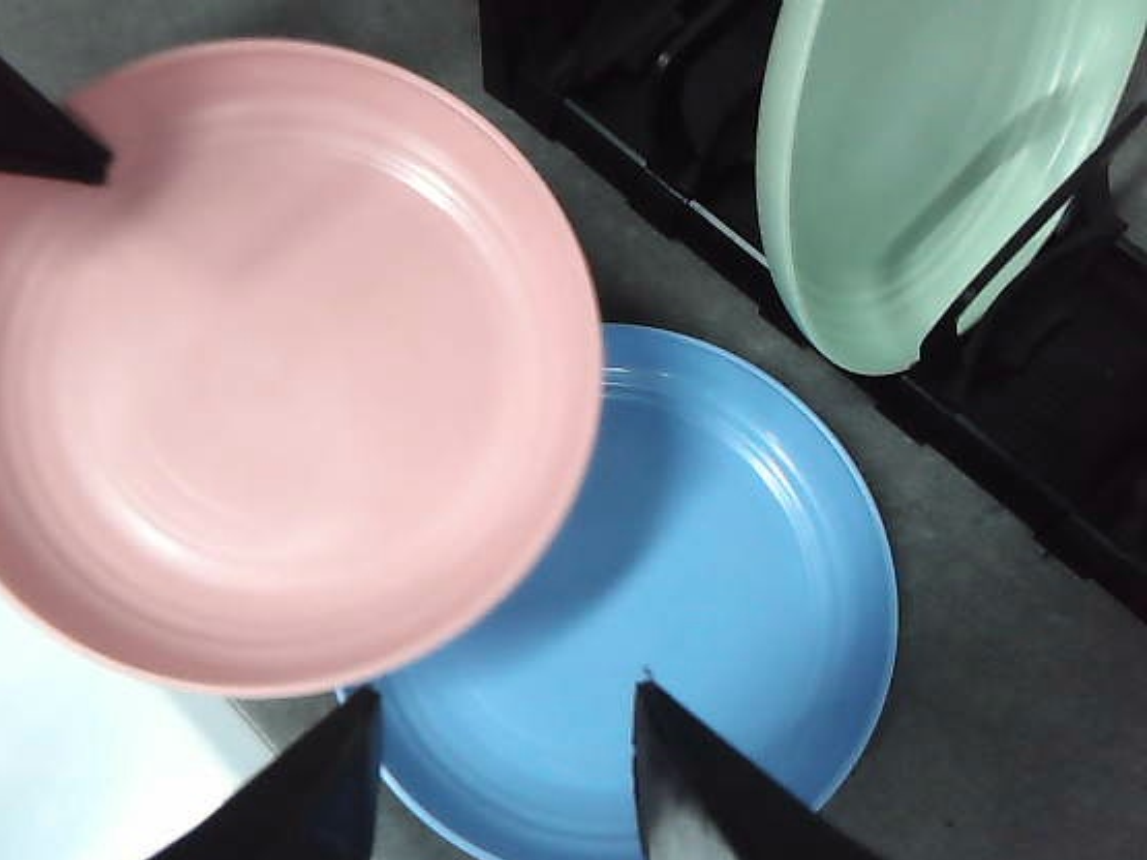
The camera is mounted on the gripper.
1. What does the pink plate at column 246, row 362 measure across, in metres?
0.185
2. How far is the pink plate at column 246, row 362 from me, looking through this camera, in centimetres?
27.9
